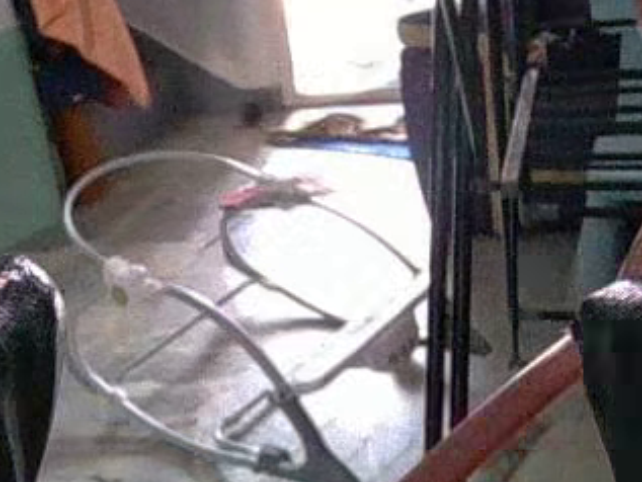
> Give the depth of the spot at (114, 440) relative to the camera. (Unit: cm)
132.0 cm.
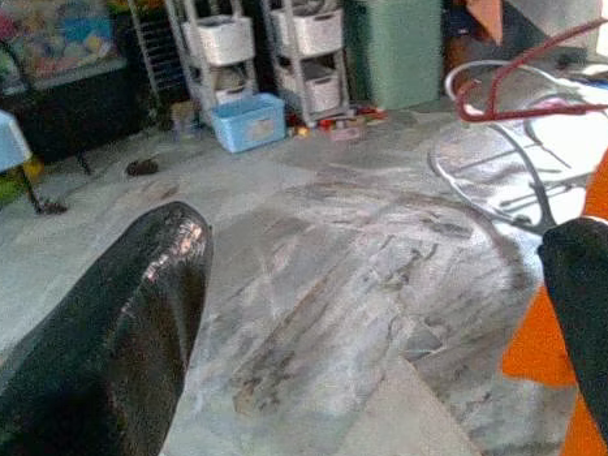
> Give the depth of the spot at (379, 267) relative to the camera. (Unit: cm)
142.3 cm.
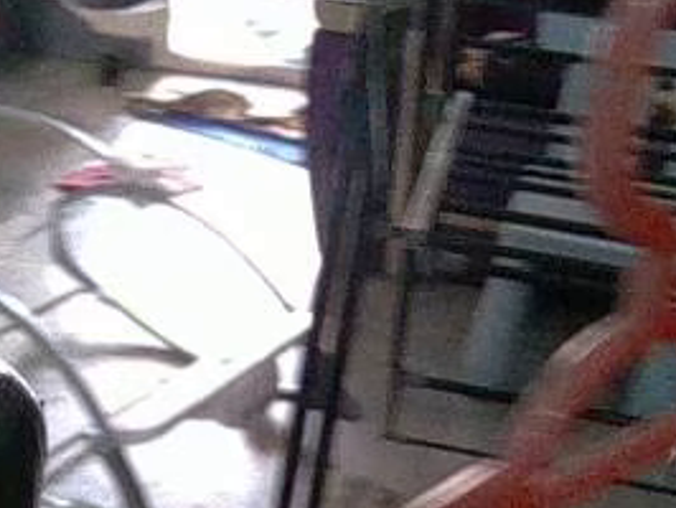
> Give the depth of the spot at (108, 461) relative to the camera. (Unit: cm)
106.7 cm.
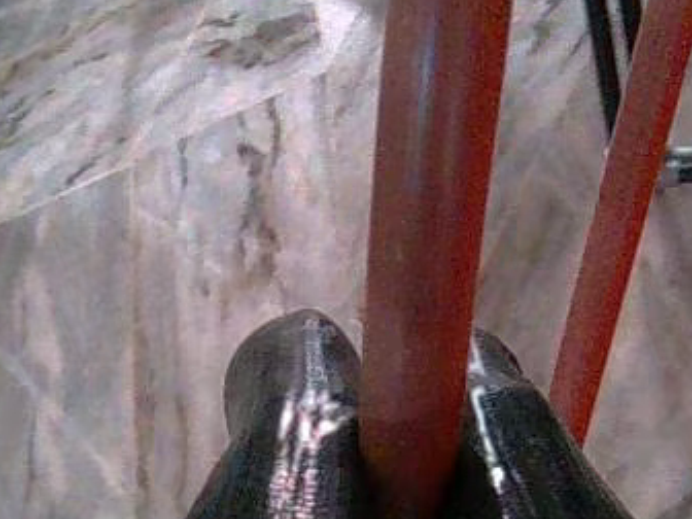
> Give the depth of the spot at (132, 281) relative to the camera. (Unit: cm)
107.9 cm.
